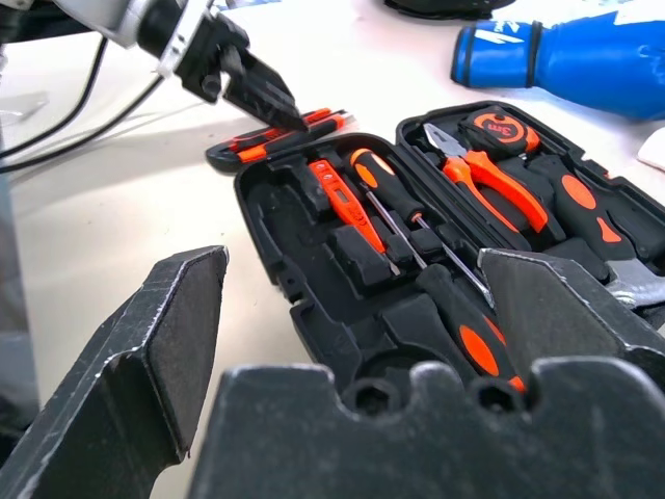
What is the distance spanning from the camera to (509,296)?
89 mm

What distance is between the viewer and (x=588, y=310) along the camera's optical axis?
0.064 meters

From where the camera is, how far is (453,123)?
37.5 centimetres

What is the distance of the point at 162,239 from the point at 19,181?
0.487ft

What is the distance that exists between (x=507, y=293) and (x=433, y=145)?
0.275 metres

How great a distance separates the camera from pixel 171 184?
338 millimetres

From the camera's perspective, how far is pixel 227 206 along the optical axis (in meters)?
0.324

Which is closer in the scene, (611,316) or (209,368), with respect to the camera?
(611,316)

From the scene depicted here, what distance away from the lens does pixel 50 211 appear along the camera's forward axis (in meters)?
0.313

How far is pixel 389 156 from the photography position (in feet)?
1.109

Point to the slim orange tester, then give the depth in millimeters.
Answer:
[343,203], 300 millimeters

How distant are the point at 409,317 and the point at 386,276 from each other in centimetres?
3.6

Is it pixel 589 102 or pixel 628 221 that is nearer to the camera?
pixel 628 221

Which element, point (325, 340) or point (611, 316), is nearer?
point (611, 316)

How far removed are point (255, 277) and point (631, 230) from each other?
0.266 m

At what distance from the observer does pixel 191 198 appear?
0.329 metres

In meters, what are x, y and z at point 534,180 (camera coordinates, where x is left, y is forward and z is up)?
(-0.163, 0.323, 0.053)

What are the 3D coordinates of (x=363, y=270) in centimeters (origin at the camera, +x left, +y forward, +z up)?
(-2.2, 25.9, -1.5)
